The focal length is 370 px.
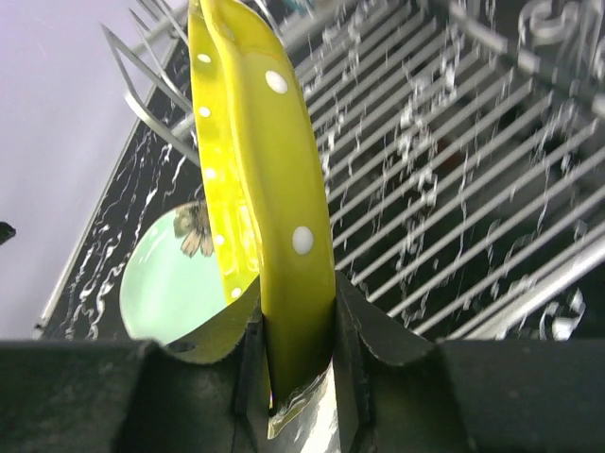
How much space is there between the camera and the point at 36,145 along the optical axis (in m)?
0.616

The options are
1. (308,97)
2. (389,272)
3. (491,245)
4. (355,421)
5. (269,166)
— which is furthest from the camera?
(308,97)

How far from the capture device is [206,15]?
107 mm

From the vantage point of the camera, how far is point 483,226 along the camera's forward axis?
0.377 m

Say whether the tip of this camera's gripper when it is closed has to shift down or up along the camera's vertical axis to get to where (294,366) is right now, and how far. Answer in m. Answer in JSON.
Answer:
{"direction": "down", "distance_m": 0.020}

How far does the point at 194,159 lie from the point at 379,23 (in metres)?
0.370

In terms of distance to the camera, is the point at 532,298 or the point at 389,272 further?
the point at 389,272

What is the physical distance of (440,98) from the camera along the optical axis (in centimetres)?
44.5

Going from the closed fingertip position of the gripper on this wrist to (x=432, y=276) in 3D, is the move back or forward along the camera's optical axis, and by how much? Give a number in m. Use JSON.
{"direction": "forward", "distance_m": 0.231}

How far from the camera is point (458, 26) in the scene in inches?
18.15

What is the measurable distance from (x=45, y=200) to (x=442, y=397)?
774mm

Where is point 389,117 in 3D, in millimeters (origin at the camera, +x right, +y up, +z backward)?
(105, 143, -465)

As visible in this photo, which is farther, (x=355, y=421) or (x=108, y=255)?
(x=108, y=255)

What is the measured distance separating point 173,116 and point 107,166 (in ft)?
0.526

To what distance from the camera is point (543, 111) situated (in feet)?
1.278

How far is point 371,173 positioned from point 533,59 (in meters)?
0.218

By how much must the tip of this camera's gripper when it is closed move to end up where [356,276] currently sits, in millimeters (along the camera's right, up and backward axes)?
(58, -31, -265)

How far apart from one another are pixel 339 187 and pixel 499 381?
435 mm

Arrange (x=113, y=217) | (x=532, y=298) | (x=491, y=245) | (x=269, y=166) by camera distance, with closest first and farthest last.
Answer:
1. (x=269, y=166)
2. (x=532, y=298)
3. (x=491, y=245)
4. (x=113, y=217)

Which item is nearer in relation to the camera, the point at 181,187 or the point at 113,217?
the point at 181,187

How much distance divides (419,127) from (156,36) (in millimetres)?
616

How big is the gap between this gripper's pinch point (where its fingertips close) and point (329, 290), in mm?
41

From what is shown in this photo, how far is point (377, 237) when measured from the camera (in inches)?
16.49

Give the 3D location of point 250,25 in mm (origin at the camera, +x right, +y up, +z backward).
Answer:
(-16, 59, -107)

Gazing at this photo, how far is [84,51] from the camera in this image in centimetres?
65.2

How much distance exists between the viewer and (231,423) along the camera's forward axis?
0.209 ft

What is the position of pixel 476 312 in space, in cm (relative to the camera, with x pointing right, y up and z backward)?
(16.4, -7.9, -35.3)
